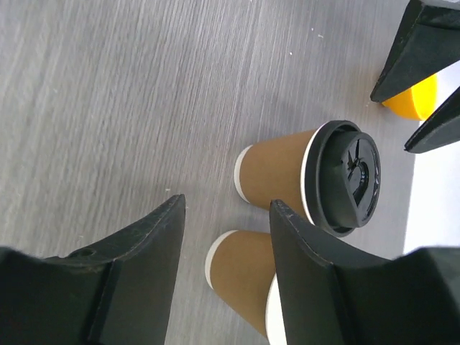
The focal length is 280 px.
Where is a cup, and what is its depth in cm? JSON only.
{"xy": [323, 169], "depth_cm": 18.9}
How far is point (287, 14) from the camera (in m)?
0.311
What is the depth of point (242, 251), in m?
0.219
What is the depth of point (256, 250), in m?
0.210
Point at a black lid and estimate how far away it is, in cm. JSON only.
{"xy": [346, 180], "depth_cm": 18.3}
